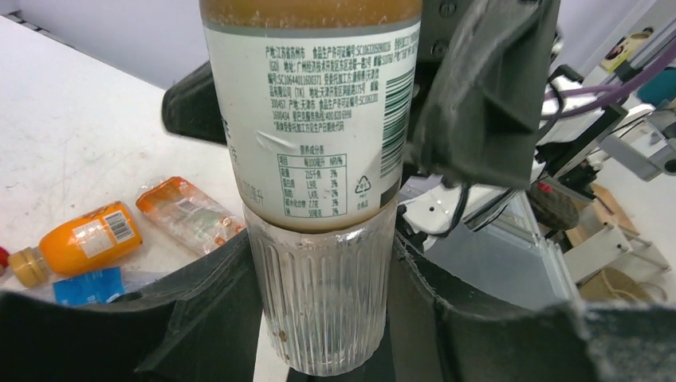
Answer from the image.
The distance from the camera to the spot at pixel (268,34) is 0.066 metres.
distance from the spot at pixel (268,34) to the spot at pixel (590,22) is roughly 0.744 metres
The depth of the spot at pixel (242,282) is 0.108 metres.
When the spot at pixel (646,175) and the spot at pixel (159,267) are compared by distance to the camera, the closer is the spot at pixel (159,267).
Seen from the camera, the spot at pixel (101,83) lies at a depth of 0.615 metres.
From the viewpoint of this photo, the spot at pixel (259,247) is 0.107 metres away.
The vector from the spot at pixel (159,267) to the spot at pixel (646,175) has a length of 0.798 metres.
The distance from the camera to the spot at pixel (590,22) is 0.591 metres.
